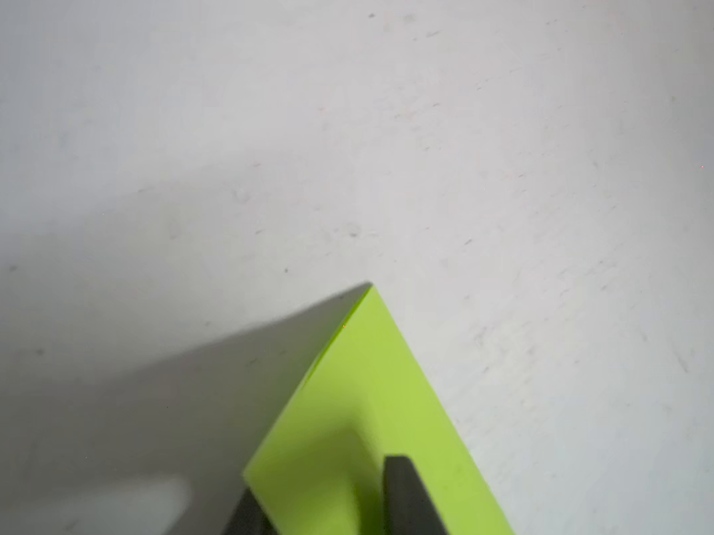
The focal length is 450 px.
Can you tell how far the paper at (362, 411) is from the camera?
4.1 inches.
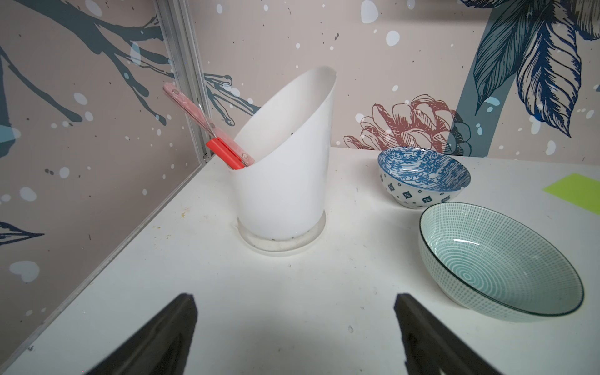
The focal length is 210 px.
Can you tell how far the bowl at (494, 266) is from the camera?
8.1 inches.
